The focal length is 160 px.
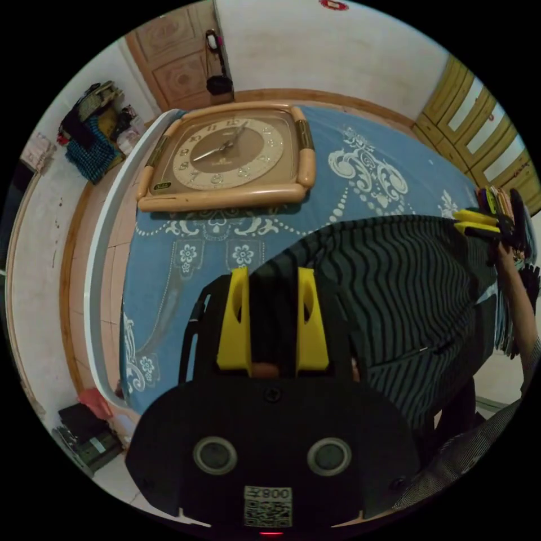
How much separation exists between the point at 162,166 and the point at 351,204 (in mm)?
485

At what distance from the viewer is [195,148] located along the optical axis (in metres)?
0.310

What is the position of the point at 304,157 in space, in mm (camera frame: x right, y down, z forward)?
(63, -234, 259)

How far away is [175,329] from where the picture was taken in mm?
277

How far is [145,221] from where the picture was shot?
0.311 m

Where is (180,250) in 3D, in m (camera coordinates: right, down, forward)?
(-0.195, -0.054, 0.302)

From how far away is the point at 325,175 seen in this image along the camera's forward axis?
1.077 feet

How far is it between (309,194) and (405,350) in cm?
39.3

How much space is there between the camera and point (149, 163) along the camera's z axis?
0.265 m

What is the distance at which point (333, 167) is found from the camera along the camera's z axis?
1.091 feet

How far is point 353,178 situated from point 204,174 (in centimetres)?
36.3

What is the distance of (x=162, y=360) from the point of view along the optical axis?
264mm

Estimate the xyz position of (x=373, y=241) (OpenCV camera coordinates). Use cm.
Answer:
(20.8, -7.0, 28.0)

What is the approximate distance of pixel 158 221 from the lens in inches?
12.22

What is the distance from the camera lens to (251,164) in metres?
0.299

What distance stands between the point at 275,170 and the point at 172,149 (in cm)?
31.5

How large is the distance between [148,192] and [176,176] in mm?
79

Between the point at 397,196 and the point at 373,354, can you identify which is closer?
the point at 373,354

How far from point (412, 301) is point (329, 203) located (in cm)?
29.1
